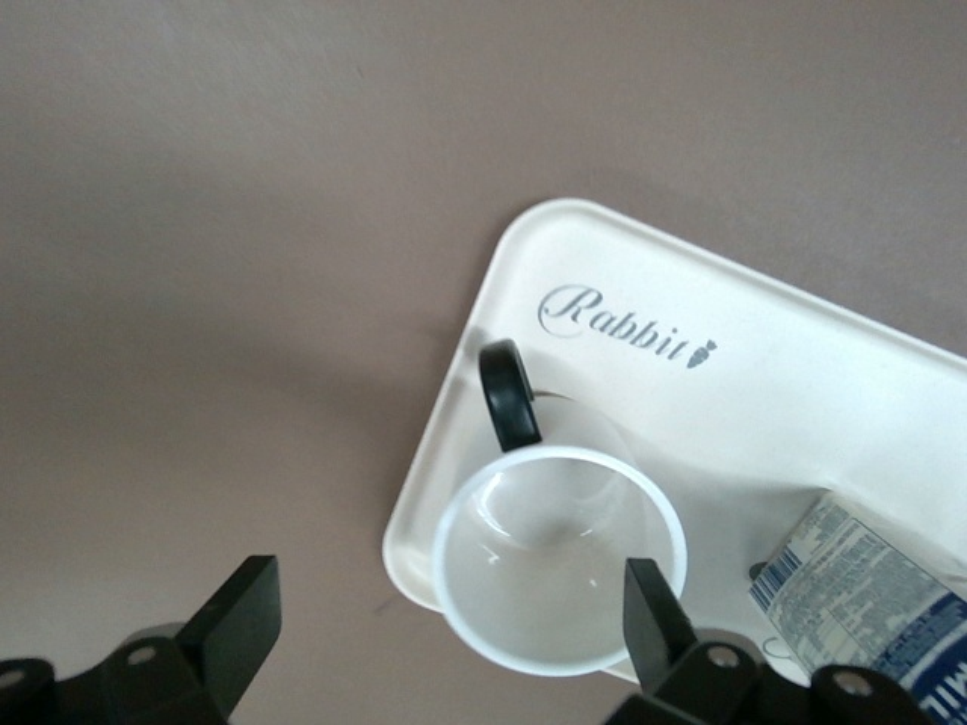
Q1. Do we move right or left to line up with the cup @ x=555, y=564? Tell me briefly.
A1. Right, no doubt.

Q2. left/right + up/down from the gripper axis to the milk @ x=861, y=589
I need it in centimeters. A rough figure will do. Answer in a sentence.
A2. Move 17 centimeters right and 4 centimeters down.

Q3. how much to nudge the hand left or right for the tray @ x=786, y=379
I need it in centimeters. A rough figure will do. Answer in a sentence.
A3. That's 16 centimeters right.

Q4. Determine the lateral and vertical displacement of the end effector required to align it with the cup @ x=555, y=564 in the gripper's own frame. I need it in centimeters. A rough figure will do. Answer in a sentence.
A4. It's 4 centimeters right and 5 centimeters down.

